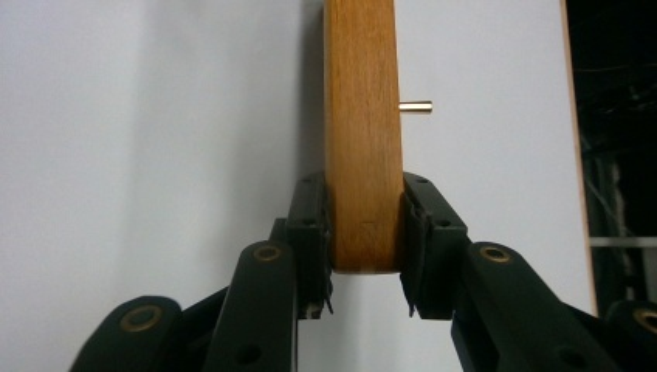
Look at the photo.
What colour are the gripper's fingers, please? Black
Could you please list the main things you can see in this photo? Gripper fingers, a wooden object with a small metal pin, and a white surface
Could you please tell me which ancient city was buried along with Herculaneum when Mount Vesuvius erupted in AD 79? Pompeii was buried along with Herculaneum in that eruption.
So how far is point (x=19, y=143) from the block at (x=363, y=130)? 14.4 centimetres
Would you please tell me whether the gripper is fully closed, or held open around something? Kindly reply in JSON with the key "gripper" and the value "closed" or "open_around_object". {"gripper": "open_around_object"}
